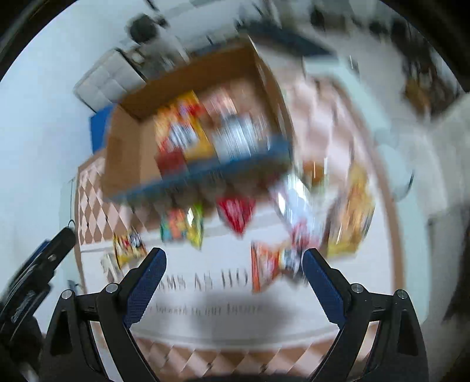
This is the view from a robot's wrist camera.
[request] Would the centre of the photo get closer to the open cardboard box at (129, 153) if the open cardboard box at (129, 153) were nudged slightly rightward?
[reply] yes
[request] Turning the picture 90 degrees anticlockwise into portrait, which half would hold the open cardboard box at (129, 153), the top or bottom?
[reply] bottom
